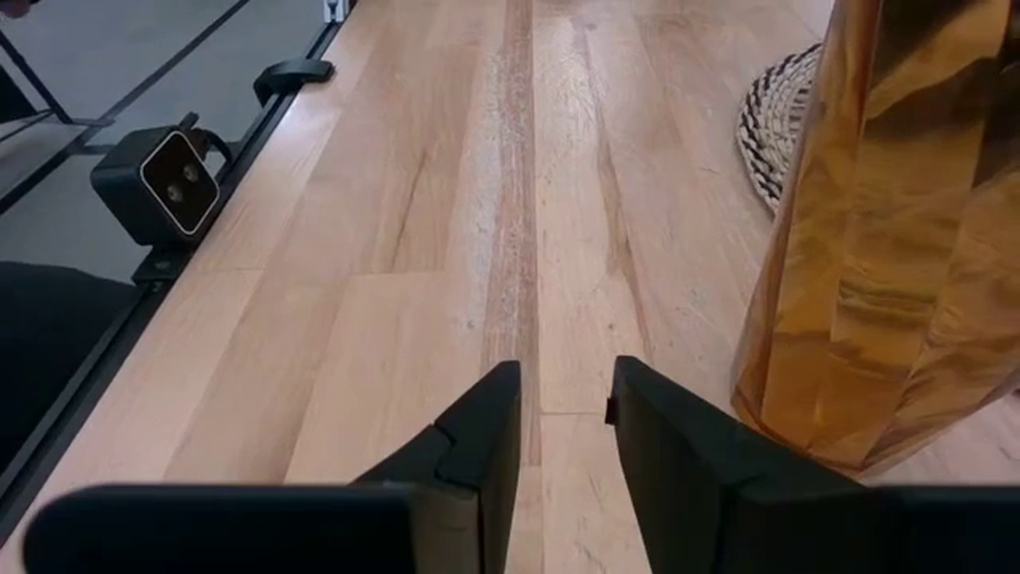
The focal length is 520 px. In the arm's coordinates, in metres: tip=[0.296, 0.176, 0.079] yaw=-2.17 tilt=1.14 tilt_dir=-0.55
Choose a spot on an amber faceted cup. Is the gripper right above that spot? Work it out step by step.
Amber faceted cup: pixel (893, 239)
Going straight down, the gripper lands at: (570, 527)
Offset right in the picture ~ 0.080 m
Offset up in the picture ~ 0.029 m
Picture right, in the arm's axes = (cos(yaw), sin(yaw)) = (cos(-2.17), sin(-2.17)) = (-0.564, -0.826)
Picture up, in the arm's axes = (-sin(yaw), cos(yaw)) = (0.826, -0.564)
Move = offset right * picture right + offset up * picture up = 0.080 * (-0.564, -0.826) + 0.029 * (0.826, -0.564) = (-0.021, -0.082) m
Target = tip + move = (0.296, 0.176) + (-0.021, -0.082) = (0.275, 0.094) m
Distance to move = sqrt((-0.021)**2 + (-0.082)**2) = 0.085 m
Lined up (within 0.02 m)? 0.085 >= 0.02, so no
